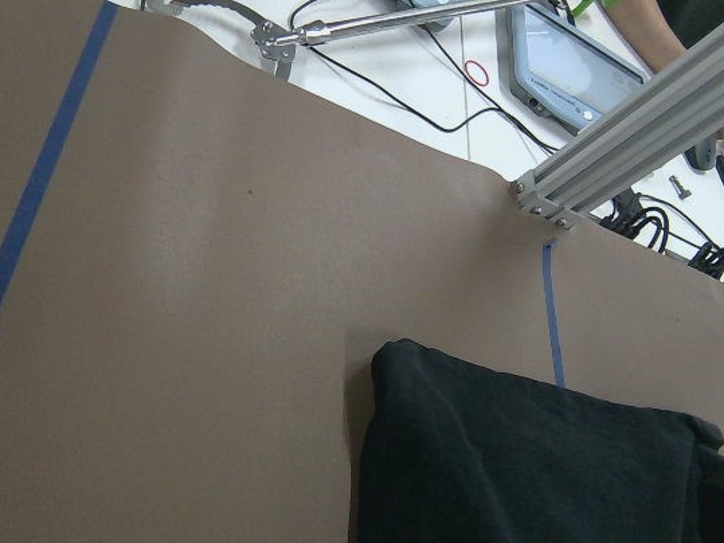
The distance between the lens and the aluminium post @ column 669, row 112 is 18.3 inches.
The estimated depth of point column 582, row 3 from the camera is 40.6 inches.
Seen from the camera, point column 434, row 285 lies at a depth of 18.8 inches.
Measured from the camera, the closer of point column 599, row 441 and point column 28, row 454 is point column 28, row 454.
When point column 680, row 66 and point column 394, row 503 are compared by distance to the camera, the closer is point column 394, row 503.
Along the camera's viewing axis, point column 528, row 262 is 21.5 inches out.
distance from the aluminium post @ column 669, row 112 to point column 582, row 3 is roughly 26.3 inches
